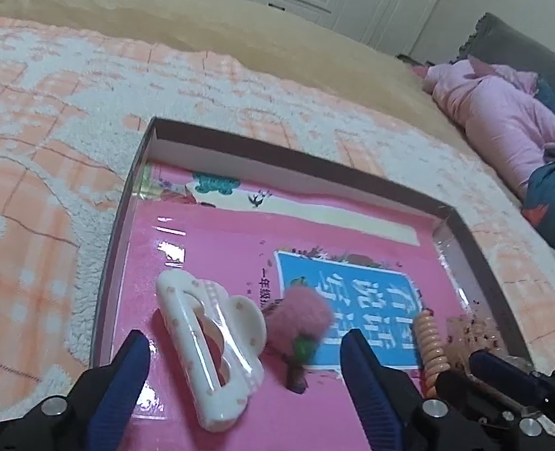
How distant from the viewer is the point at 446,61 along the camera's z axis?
229.2 centimetres

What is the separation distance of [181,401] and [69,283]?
8.5 cm

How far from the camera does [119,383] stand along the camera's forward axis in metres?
0.078

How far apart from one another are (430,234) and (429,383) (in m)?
0.184

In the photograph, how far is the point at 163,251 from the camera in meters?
0.202

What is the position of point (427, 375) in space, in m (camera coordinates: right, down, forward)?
(0.103, 0.098, 0.208)

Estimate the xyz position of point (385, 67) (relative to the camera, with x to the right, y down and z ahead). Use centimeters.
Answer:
(42.4, -60.8, 122.7)

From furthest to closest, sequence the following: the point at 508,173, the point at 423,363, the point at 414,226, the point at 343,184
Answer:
the point at 508,173 → the point at 414,226 → the point at 343,184 → the point at 423,363

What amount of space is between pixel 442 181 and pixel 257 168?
0.325 meters

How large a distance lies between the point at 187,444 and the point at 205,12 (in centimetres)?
95.2

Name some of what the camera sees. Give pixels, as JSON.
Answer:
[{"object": "box tray", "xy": [128, 206]}]

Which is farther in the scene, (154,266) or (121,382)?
(154,266)

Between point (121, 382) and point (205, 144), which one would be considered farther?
point (205, 144)

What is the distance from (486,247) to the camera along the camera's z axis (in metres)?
0.400

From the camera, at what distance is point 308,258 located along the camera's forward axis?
247 mm

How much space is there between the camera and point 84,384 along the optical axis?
0.236 ft

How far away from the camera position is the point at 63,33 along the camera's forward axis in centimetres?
39.2

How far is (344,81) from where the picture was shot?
0.712 m
